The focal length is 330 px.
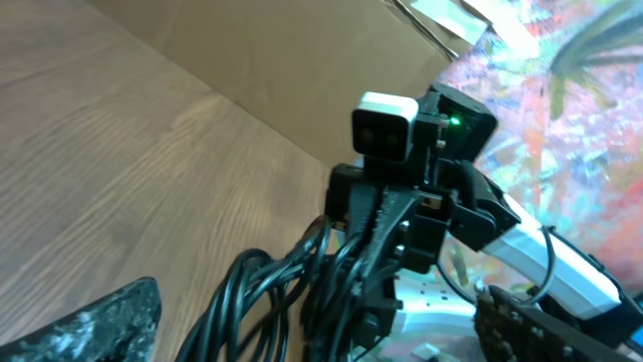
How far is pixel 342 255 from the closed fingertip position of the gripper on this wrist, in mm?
105

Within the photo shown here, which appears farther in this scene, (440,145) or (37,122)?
(37,122)

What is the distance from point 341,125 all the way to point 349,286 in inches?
28.94

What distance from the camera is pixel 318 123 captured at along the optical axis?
0.896m

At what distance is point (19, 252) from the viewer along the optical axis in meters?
0.353

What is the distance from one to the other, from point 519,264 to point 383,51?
58.8cm

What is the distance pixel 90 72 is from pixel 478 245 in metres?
0.713

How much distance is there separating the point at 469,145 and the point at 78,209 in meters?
0.478

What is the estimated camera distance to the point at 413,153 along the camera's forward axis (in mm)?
232

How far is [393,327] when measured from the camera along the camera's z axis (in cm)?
42.4

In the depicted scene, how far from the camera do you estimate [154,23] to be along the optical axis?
777 mm

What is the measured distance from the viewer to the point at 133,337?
82 mm

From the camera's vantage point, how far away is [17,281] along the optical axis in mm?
336

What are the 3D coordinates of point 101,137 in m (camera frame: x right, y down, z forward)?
(-0.359, -0.072, 0.527)

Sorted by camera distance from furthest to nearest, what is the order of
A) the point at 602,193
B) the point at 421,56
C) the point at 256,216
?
the point at 602,193 > the point at 421,56 > the point at 256,216

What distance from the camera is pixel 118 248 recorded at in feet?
1.387

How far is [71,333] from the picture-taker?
0.208ft

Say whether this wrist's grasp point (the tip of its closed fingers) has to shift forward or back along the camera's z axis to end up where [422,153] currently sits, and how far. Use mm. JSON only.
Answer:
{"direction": "forward", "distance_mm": 134}

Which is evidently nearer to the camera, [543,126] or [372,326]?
[372,326]

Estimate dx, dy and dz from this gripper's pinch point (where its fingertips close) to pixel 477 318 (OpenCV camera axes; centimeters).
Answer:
(4.6, 0.6, -0.1)

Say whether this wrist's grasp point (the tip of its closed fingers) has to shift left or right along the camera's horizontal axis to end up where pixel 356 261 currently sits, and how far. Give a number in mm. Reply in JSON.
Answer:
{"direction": "right", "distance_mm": 21}

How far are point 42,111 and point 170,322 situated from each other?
1.239 feet

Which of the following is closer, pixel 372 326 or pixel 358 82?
pixel 372 326

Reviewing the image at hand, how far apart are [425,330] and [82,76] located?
2.333 ft

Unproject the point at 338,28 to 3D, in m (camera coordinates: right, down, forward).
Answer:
(0.036, -0.357, 0.761)

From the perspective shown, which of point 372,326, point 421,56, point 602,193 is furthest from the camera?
point 602,193

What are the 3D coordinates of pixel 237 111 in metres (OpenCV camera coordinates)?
(-0.224, -0.186, 0.862)
